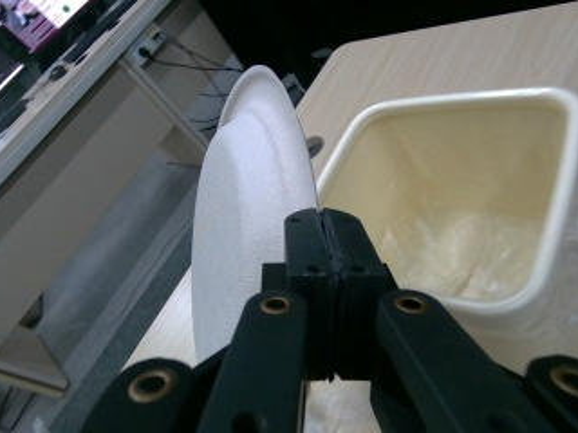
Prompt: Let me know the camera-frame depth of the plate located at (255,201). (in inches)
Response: 6.3 in

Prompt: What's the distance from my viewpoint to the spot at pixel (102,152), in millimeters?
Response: 1540 mm

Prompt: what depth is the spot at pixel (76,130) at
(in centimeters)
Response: 145.8 cm

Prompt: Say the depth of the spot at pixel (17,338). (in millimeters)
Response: 1719 mm

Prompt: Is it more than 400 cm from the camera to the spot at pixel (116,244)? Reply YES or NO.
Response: NO

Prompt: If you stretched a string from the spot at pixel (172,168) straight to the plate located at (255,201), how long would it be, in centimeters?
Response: 215.0 cm

